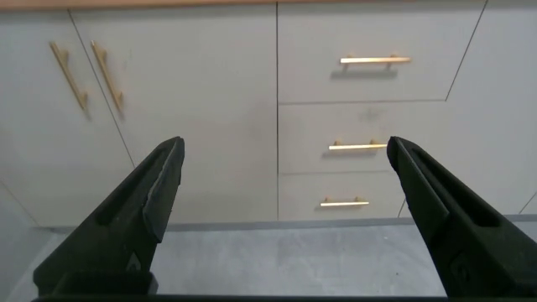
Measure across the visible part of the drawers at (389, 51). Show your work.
True span ≈ 37.7 cm
Edge pixels: (279, 54), (465, 50)
Apparent span = √((465 − 279)² + (54 − 50)²) = 186 px
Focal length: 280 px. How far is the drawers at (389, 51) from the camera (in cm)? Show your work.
Distance from the camera = focal length × true span ÷ apparent span = 280 × 37.7 ÷ 186 = 56.8 cm
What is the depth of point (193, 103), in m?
0.612
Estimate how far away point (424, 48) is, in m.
0.548
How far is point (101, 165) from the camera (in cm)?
73.1
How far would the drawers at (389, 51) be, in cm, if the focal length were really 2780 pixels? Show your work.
Distance from the camera = focal length × true span ÷ apparent span = 2780 × 37.7 ÷ 186 = 563.5 cm
